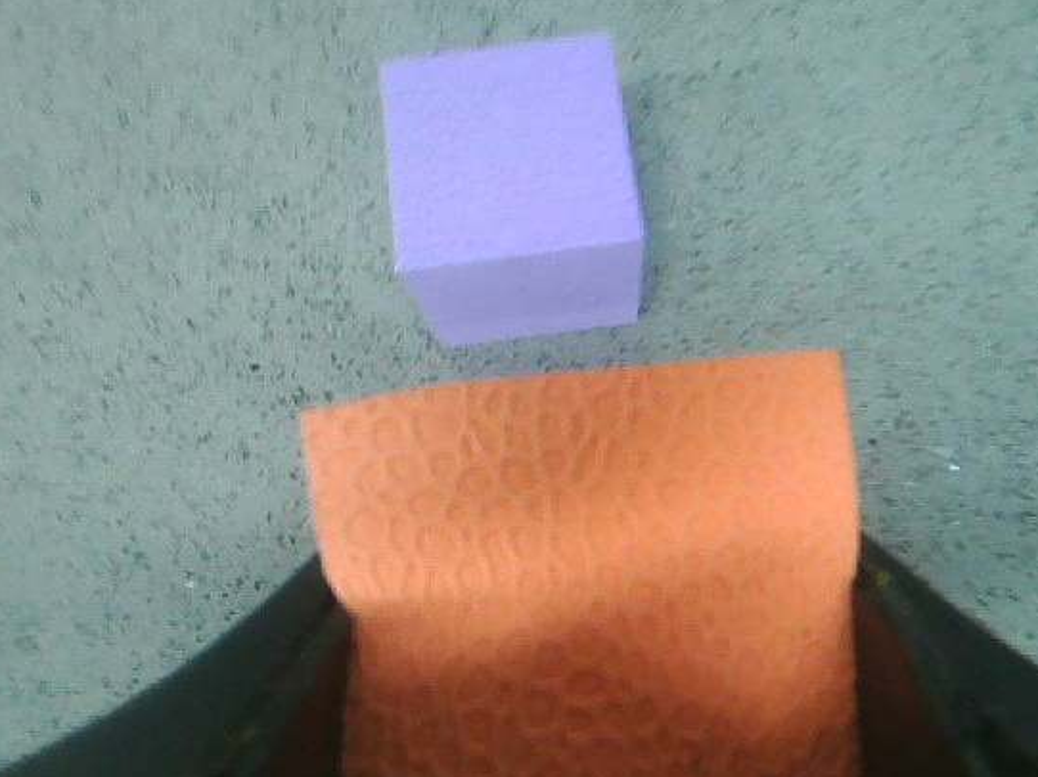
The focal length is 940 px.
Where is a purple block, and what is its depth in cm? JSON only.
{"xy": [518, 217], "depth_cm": 22.6}
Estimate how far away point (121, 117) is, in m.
0.308
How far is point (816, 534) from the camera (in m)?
0.104
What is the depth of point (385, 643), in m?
0.099
